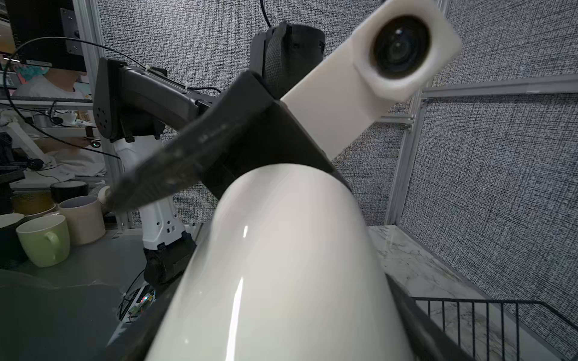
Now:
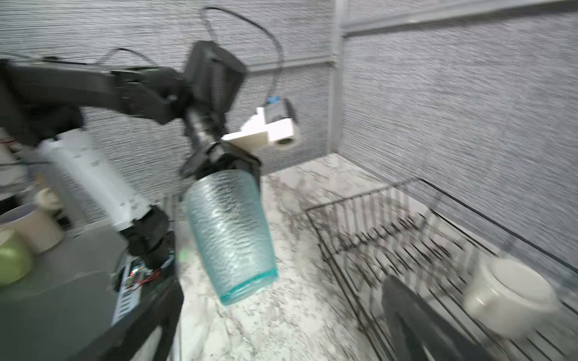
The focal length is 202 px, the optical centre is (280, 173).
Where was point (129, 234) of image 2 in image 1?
[151, 257]
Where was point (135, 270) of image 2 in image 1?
[145, 297]
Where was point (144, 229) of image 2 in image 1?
[166, 259]
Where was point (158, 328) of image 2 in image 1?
on the gripper
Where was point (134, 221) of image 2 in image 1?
[161, 245]
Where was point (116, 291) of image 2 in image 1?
[119, 316]
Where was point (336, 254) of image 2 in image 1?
out of view
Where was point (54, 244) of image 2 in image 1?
[93, 240]
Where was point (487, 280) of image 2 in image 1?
out of view
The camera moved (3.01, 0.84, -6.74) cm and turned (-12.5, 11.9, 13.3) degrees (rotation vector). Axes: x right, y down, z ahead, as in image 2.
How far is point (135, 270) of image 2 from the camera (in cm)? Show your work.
Same point in image 1: (145, 297)
Lens distortion: small, but non-square pixels can throw off triangulation
Estimated depth: about 50.4 cm
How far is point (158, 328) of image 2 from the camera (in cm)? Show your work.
Same point in image 1: it moves with the camera, so can't triangulate
Estimated depth: about 8.0 cm
